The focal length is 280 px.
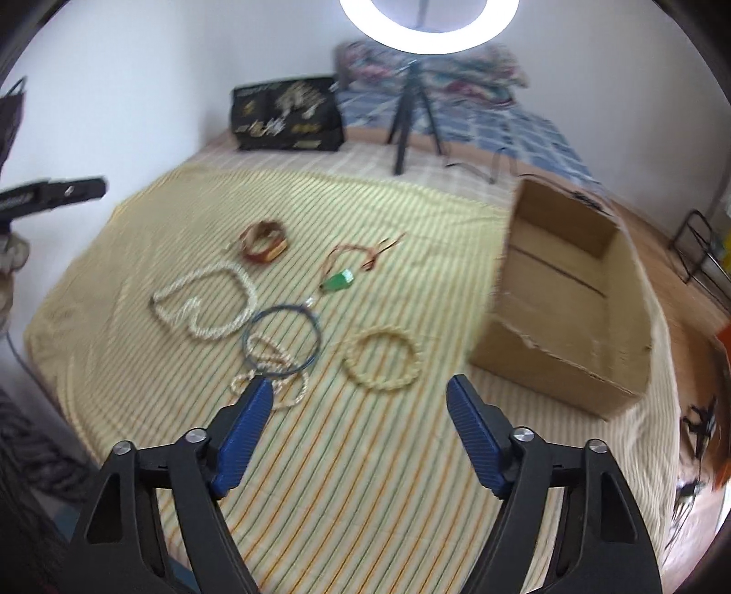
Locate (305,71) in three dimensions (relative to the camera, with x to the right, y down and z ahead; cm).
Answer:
(-19.3, -83.2, 73.8)

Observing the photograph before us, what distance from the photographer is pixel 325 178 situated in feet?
1.28

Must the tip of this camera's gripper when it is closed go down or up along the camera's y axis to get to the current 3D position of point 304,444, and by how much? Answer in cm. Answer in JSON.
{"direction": "down", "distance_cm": 6.2}

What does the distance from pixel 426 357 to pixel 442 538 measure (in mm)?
142

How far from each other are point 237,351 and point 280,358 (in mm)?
41

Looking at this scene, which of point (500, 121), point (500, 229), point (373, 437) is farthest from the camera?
point (500, 121)

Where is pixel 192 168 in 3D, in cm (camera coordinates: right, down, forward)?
(-33.6, -27.1, 44.3)

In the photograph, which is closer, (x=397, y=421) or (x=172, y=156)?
(x=397, y=421)

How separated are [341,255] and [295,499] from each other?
0.745 ft

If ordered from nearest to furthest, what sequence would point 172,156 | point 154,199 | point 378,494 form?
point 378,494 < point 154,199 < point 172,156

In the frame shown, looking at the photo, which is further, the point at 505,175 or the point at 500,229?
the point at 505,175

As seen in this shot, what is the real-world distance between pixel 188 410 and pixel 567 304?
37.7 cm

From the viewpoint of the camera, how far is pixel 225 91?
501 millimetres

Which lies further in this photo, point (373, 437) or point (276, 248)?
point (276, 248)

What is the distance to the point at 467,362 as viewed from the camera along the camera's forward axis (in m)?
0.21

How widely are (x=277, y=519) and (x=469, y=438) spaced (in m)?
0.15

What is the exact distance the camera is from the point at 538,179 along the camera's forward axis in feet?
1.42

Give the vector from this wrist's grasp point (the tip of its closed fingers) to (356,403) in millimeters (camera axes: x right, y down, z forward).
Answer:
(-3, 36, 68)

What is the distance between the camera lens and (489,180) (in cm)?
40.8

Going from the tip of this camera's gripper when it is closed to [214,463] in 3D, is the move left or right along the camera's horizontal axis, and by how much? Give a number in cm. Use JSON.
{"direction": "left", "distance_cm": 4.1}

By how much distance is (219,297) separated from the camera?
10.16 inches

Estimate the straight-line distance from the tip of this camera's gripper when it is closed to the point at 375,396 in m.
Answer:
0.08

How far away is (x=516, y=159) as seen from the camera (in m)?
0.52

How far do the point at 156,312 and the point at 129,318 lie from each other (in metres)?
0.04

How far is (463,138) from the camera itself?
0.59 m

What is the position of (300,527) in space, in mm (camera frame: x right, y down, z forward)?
(-39, 148, 141)

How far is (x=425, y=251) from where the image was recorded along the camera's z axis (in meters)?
0.29
